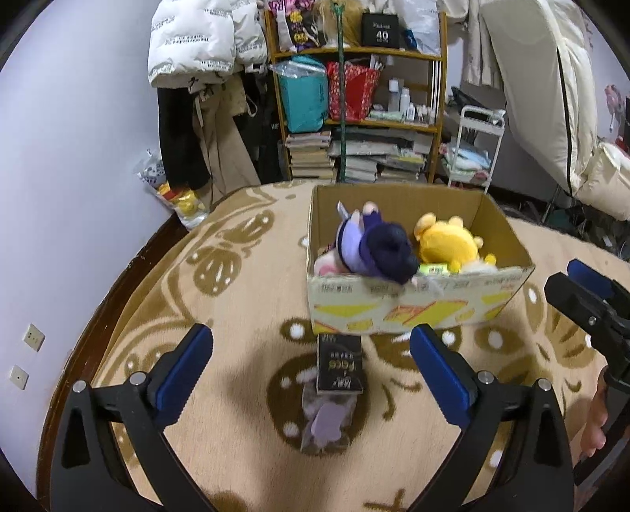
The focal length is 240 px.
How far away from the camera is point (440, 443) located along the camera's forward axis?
0.558 ft

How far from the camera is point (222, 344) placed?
0.892 feet

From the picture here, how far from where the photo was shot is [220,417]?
0.683 ft

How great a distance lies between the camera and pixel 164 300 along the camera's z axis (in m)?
0.335

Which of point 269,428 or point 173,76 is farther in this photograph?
point 173,76

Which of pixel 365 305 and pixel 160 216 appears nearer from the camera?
pixel 365 305

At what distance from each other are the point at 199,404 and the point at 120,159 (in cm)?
103.4

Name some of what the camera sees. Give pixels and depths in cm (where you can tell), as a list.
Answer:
- yellow plush (447, 244): 26.7 cm
- black pack (340, 364): 22.3 cm
- wall (59, 197)
- shelf (407, 125): 84.5 cm
- white cart (473, 154): 77.6 cm
- purple-haired doll (374, 248): 15.2 cm

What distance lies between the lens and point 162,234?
107.8 cm

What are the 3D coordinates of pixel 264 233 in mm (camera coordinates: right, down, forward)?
(-83, -41, 417)

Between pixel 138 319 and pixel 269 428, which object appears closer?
pixel 269 428

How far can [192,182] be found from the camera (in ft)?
3.028

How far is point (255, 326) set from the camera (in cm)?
28.7

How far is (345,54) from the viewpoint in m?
0.714

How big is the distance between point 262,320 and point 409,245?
20.9cm

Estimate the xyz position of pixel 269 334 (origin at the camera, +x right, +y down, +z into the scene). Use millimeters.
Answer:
(-51, 92, 278)

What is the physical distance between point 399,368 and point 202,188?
103.7cm

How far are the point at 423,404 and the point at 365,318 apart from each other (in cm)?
12.0
